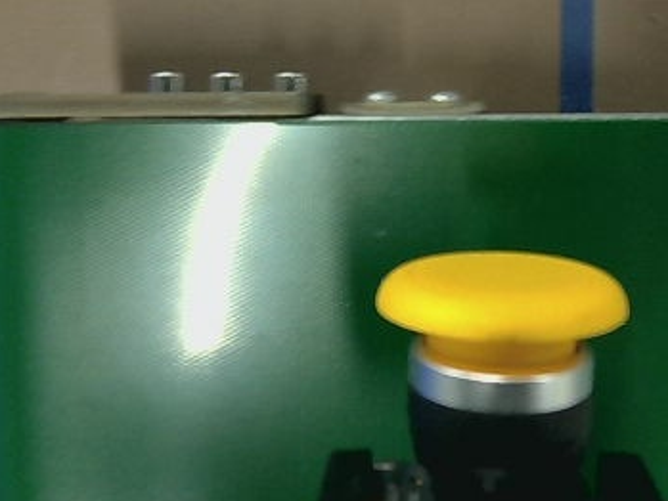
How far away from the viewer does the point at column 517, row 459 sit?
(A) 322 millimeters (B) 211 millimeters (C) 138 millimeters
C

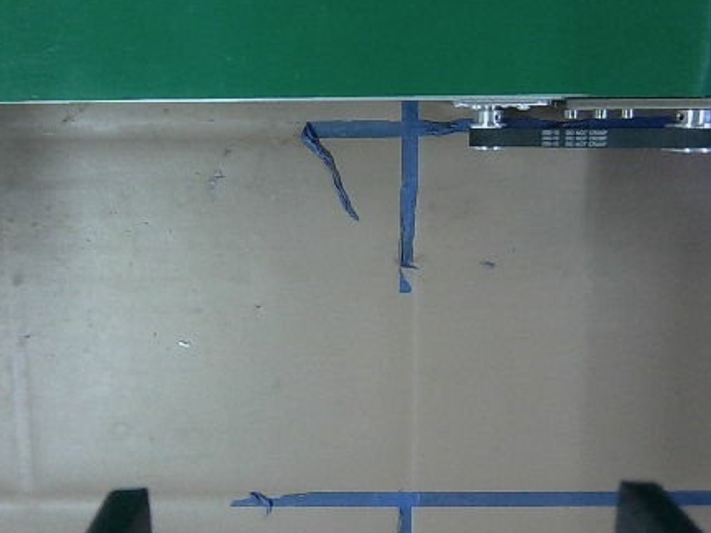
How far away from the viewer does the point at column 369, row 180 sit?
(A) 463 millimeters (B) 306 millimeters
A

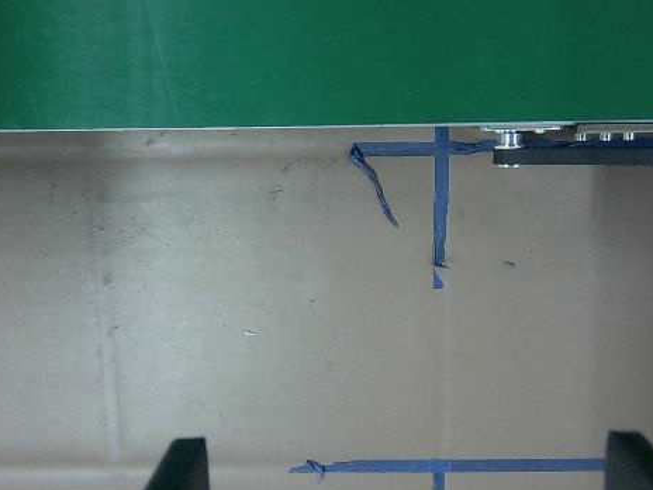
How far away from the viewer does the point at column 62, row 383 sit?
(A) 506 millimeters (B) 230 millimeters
A

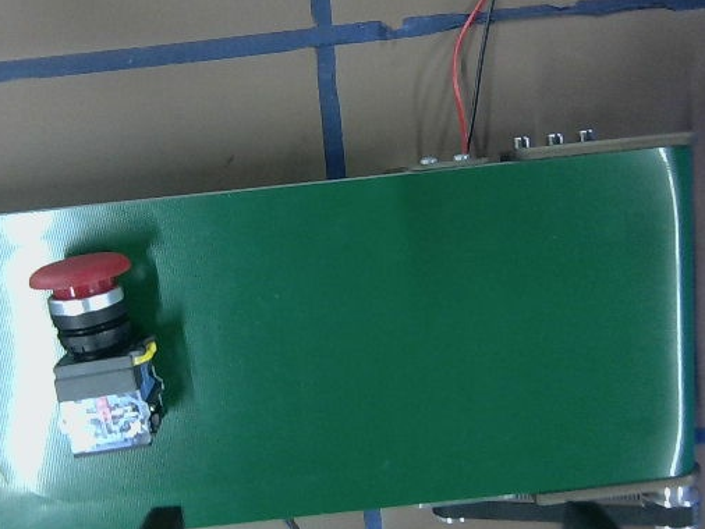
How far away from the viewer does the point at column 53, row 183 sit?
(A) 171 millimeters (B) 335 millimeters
B

